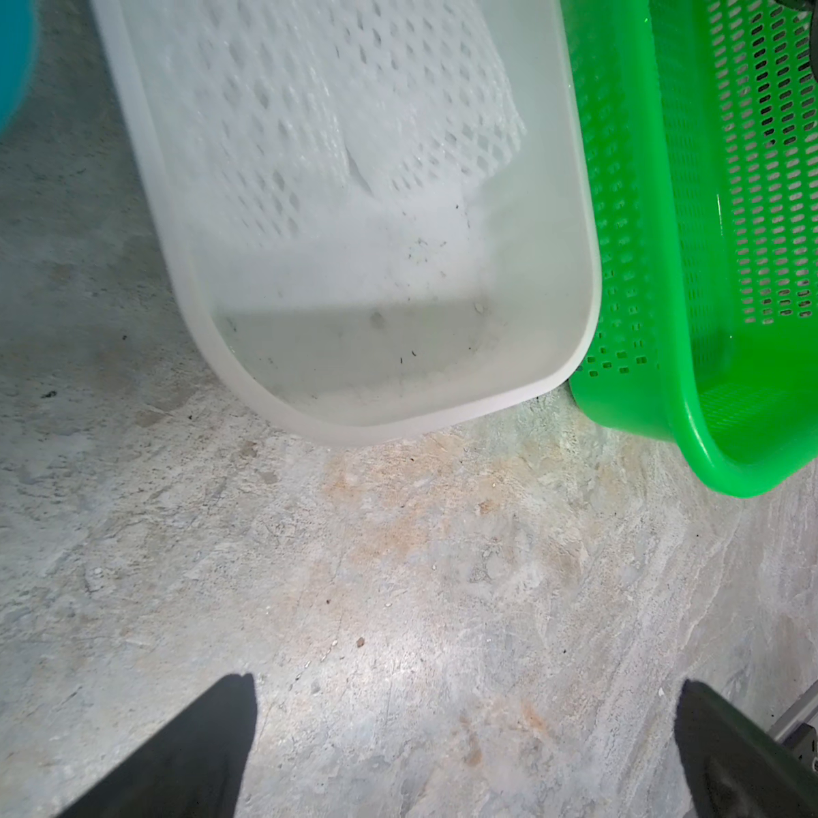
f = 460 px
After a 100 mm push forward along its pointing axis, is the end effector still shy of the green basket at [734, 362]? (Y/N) Y
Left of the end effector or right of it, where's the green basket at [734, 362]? Right
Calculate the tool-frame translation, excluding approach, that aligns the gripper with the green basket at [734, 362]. 218 mm right, then 37 mm down
